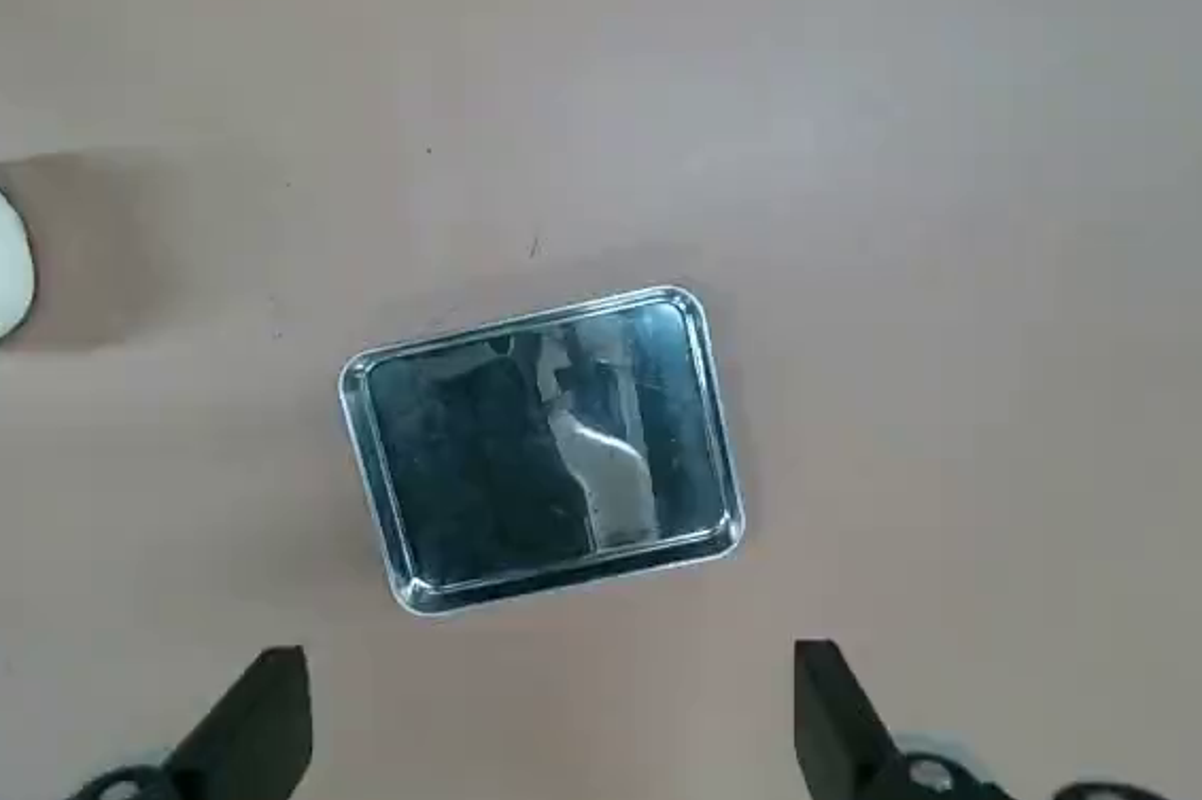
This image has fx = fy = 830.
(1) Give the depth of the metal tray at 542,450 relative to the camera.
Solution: It's 23.6 inches away.
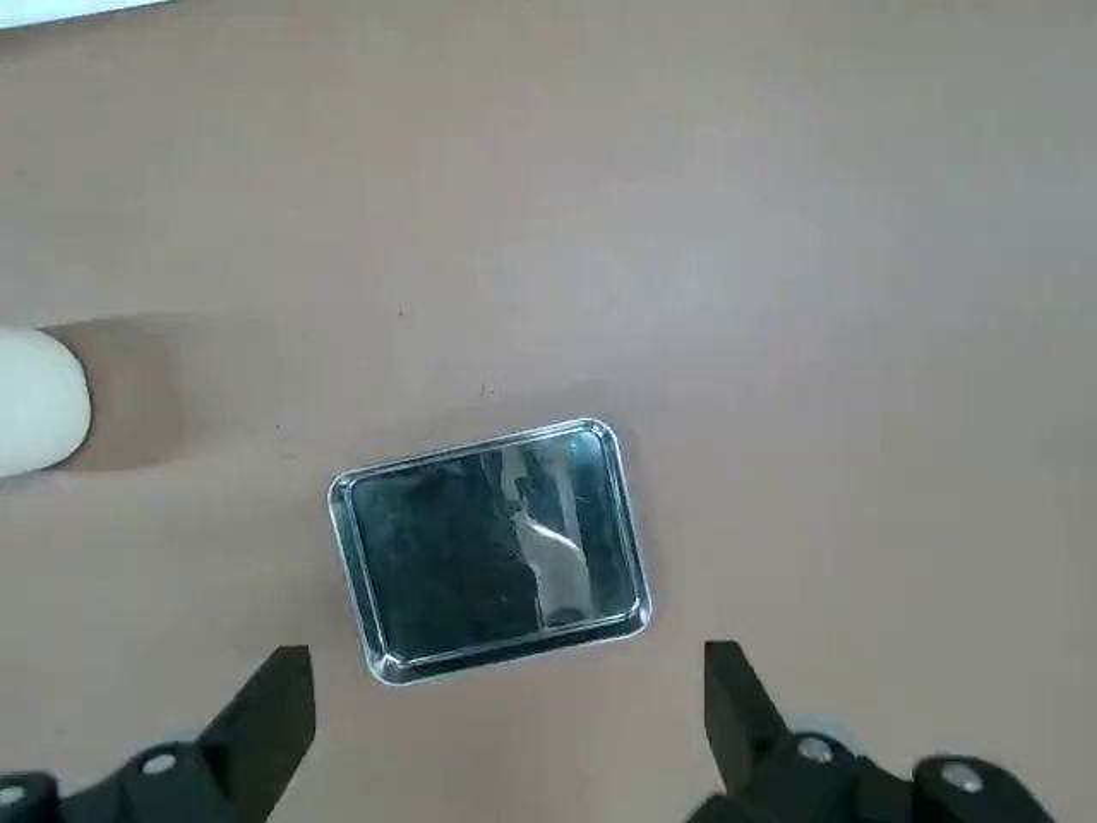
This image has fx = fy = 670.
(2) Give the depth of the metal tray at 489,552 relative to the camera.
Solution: It's 23.9 inches away.
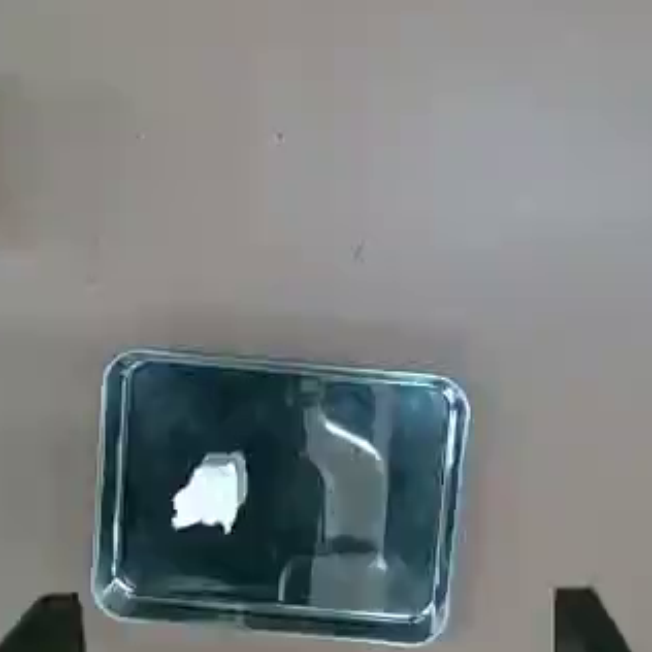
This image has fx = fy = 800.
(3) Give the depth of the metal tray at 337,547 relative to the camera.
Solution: It's 23.2 inches away.
